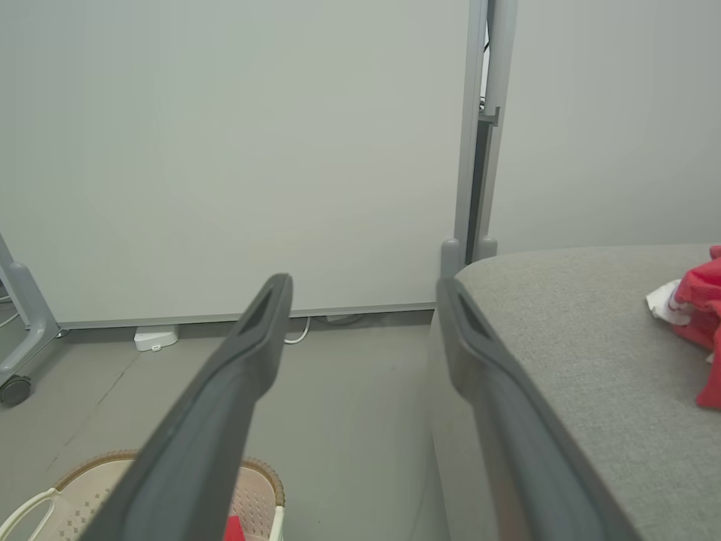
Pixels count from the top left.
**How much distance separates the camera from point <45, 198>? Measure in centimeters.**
72.7

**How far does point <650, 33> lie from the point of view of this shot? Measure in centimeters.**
59.0

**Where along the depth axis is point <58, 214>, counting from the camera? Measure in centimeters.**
74.4

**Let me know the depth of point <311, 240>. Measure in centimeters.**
77.8

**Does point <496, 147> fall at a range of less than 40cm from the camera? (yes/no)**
No

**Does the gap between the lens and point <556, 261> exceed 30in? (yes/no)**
No

